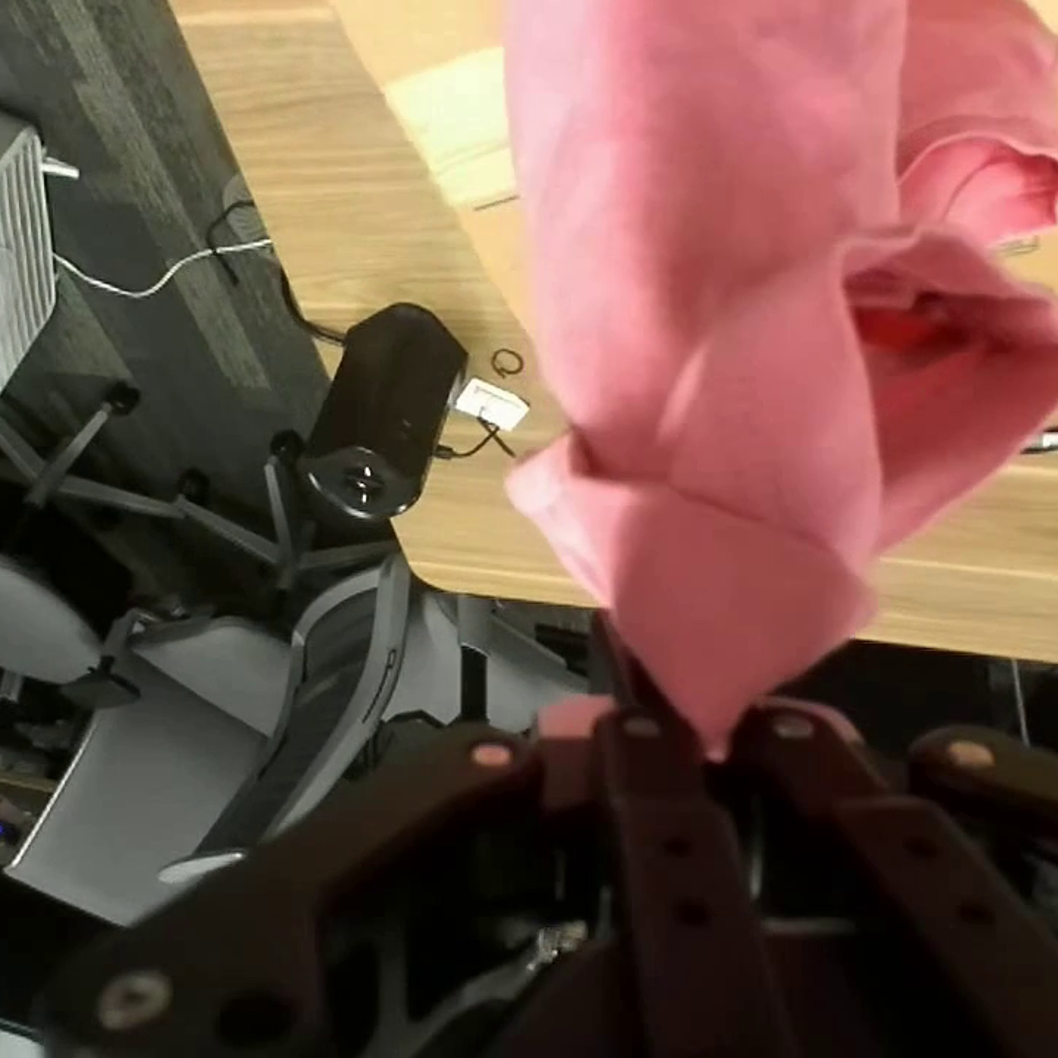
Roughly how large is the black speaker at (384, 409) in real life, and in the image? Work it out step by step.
True size ≈ 19.6 cm
Opposite edges: (347, 512), (422, 308)
Size in pixels = √((422 - 347)² + (512 - 308)²) = 217 px
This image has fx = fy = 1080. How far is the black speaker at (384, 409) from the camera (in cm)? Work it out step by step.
Distance = focal length · true size / size in pixels = 1080 · 19.6 / 217 = 97.5 cm
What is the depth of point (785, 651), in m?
0.139
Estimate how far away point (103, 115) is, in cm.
182.8
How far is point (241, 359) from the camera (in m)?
2.285
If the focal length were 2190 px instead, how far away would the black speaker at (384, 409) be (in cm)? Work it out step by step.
Distance = focal length · true size / size in pixels = 2190 · 19.6 / 217 = 197.8 cm
